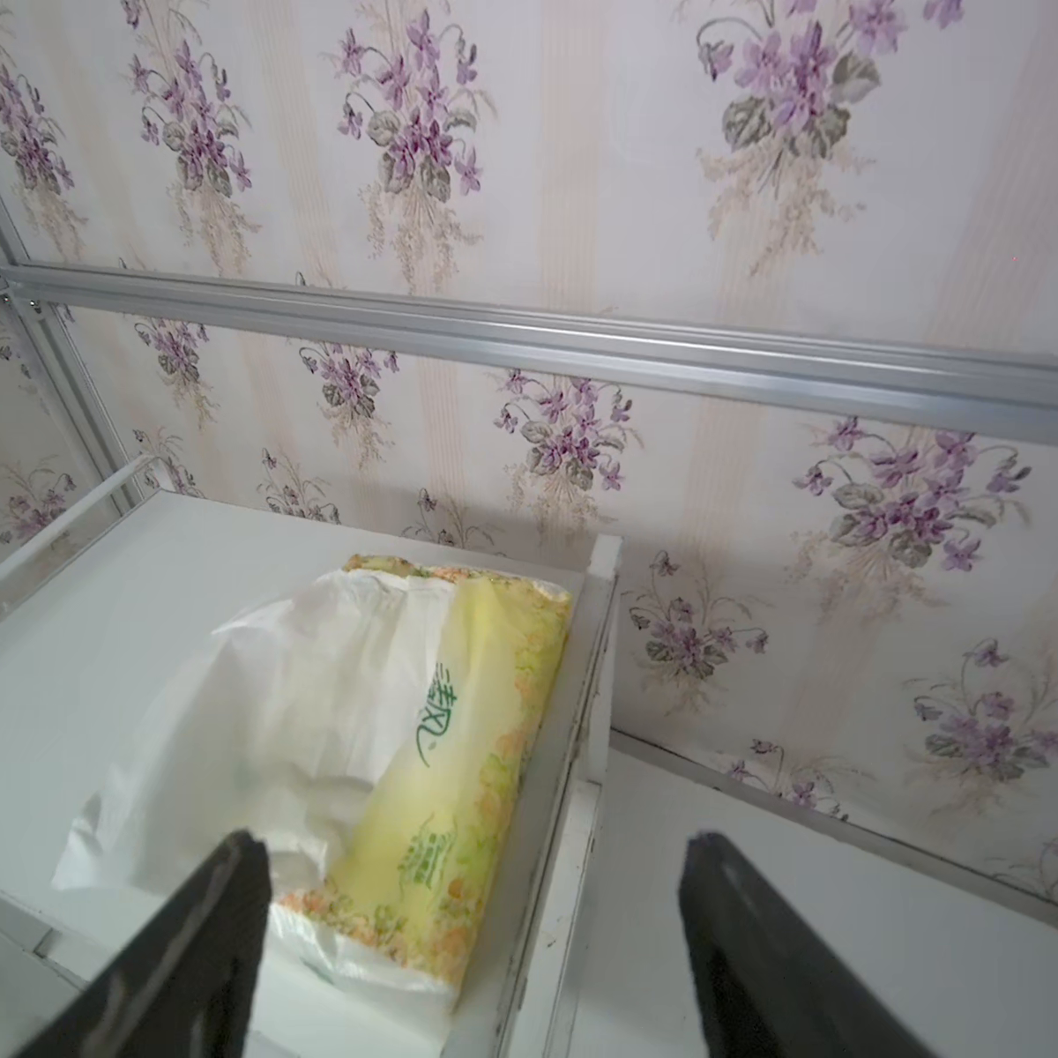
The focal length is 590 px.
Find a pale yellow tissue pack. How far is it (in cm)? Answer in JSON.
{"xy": [401, 897], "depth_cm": 14.7}
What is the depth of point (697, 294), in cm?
37.7
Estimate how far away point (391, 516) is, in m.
0.637
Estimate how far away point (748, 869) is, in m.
0.083
